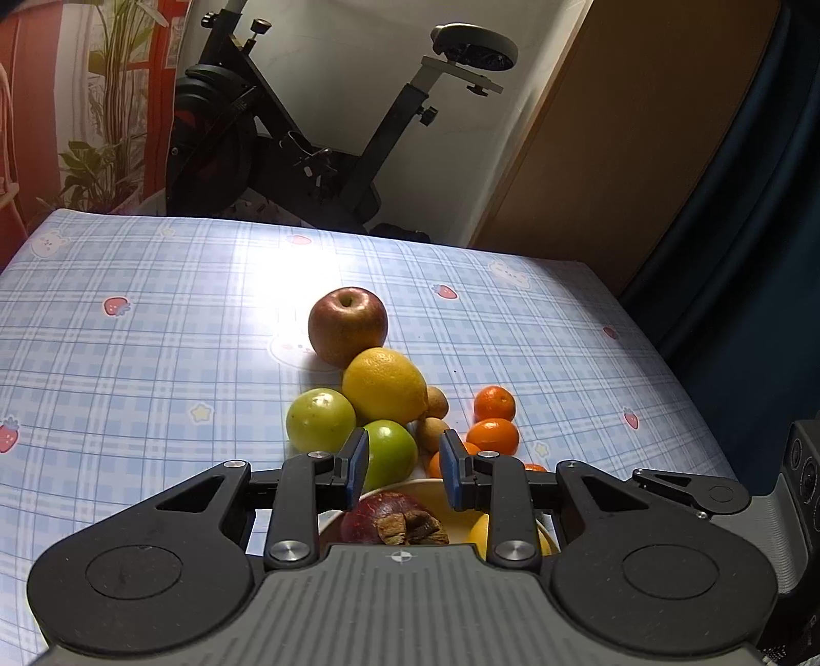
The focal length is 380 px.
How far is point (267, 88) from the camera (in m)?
0.803
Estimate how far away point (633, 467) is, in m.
0.341
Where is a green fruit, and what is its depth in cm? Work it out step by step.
Location: (320, 419)
Opposite edges: (286, 420), (355, 420)
Apparent span = 355 - 286 = 69 px
Physical span ≈ 4.6 cm
Distance = focal length · physical span / apparent span = 380 · 4.6 / 69 = 25.3 cm
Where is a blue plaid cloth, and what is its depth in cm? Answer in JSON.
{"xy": [158, 354], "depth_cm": 26.5}
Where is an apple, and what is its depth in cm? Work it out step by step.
Location: (348, 320)
Opposite edges: (311, 345), (382, 303)
Apparent span = √((382 - 311)² + (345 - 303)²) = 82 px
Physical span ≈ 6.4 cm
Distance = focal length · physical span / apparent span = 380 · 6.4 / 82 = 29.7 cm
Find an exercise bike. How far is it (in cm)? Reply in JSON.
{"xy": [218, 155], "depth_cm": 92.2}
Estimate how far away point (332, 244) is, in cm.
44.3
